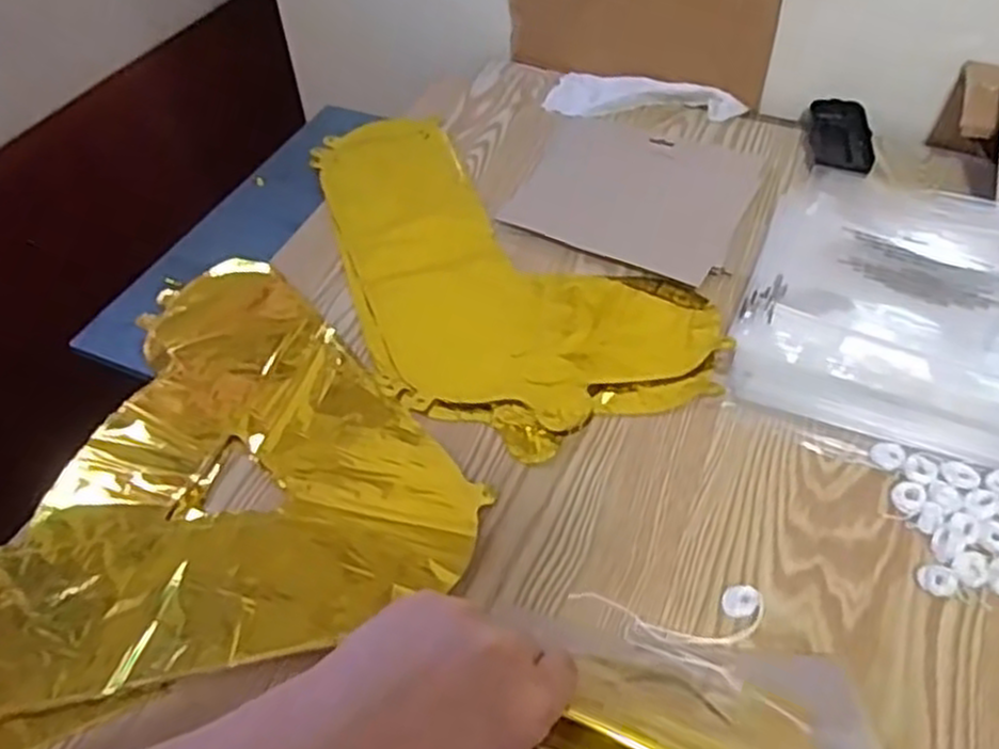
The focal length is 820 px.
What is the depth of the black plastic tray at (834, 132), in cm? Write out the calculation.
Edges: (839, 99), (839, 170)
Actual size ≈ 6.8 cm
Size in the image = 170 - 99 = 71 px
Distance from the camera = focal length × actual size / size in the image = 820 × 6.8 / 71 = 78.5 cm
